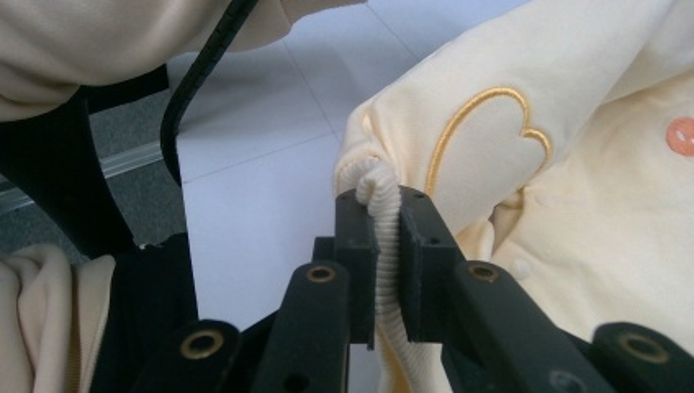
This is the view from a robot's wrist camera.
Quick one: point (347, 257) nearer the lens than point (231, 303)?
yes
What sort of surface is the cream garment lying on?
It is lying on a flat, white surface.
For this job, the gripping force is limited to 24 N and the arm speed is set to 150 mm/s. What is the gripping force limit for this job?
The gripping force is limited to 24 N.
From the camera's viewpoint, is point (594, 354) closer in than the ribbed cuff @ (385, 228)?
yes
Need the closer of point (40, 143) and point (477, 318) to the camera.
point (477, 318)
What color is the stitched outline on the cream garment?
Golden yellow
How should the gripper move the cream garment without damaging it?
Hold the fabric firmly but gently and move it slowly so that it doesn't stretch or snag.
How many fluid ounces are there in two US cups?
There are 16 US fluid ounces in two US cups.
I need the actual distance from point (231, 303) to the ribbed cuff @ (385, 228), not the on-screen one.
0.126 m
